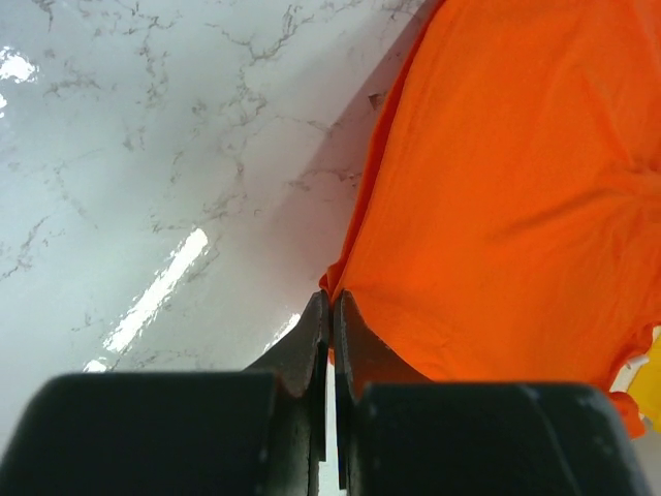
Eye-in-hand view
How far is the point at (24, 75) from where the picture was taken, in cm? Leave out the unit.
15.0
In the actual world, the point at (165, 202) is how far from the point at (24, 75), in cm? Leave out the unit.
6.9
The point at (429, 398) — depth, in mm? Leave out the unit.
32
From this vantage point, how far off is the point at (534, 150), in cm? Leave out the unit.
31.9
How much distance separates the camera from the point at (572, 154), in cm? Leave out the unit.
34.6
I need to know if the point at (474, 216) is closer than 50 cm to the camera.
yes
